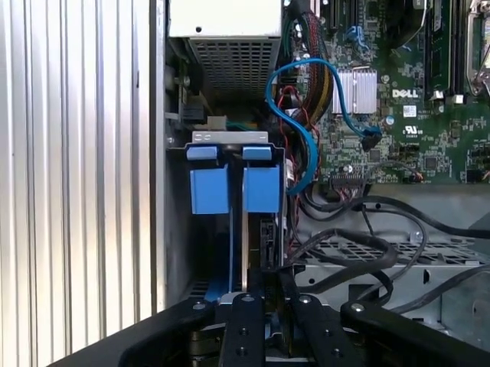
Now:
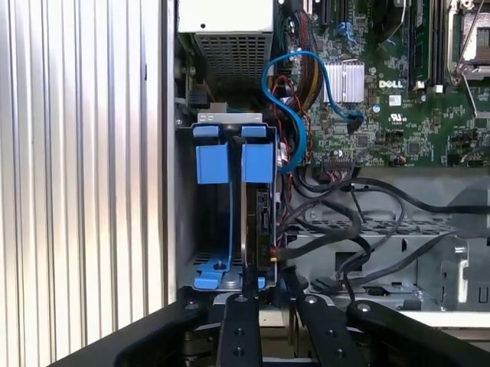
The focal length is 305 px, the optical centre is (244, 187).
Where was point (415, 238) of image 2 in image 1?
[439, 269]
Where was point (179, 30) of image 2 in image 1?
[170, 34]
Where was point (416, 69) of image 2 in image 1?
[434, 78]
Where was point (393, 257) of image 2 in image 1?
[414, 290]
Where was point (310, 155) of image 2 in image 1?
[318, 172]
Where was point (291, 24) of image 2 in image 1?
[297, 27]
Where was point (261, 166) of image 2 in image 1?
[265, 192]
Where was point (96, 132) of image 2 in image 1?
[83, 145]
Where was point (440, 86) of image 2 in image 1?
[460, 96]
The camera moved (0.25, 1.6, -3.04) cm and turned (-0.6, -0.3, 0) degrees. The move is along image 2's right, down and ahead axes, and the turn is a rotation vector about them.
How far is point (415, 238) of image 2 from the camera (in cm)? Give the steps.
Match in image 1: (439, 269)
Lens distortion: small
Corrected for the turn = (439, 269) rotated by (0.6, 0.3, 0) degrees = (441, 266)
Parallax in y = 266 - 238 = 28 px
Pixels from centre = 266 - 187 = 79 px
Depth = (focal length * move down - pixels from centre * move ahead) / parallax = (305 * 1.6 - 79 * (-3.04)) / 28 = (488 - (-240.16)) / 28 = 728.16 / 28 = 26.0 cm
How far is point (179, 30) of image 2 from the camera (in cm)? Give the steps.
Match in image 1: (170, 34)
Lens distortion: small
Corrected for the turn = (170, 34) rotated by (0.6, 0.3, 0) degrees = (171, 30)
Parallax in x = 171 - 179 = -8 px, too small to triangulate
Estimated depth ~ 19.4 cm
